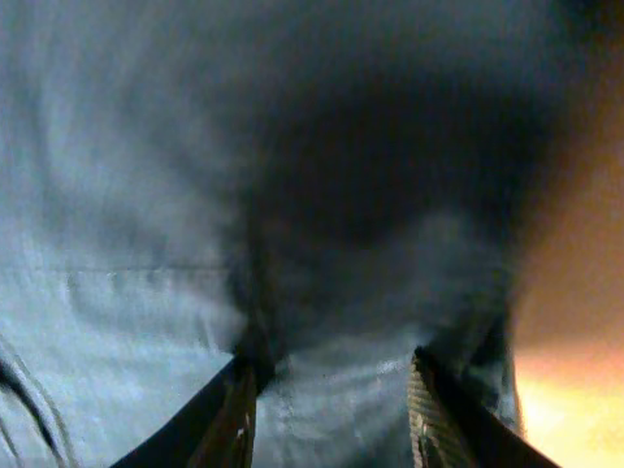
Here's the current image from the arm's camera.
depth at the surface at (263,56) (cm): 7.9
the surface at (100,38) to the navy fabric at (116,195) straight line (cm): 3.4
depth to the navy fabric at (116,195) (cm): 10.1
larger camera distance the surface at (50,299) or the surface at (174,91): surface at (50,299)
range to the surface at (468,25) (cm): 6.9
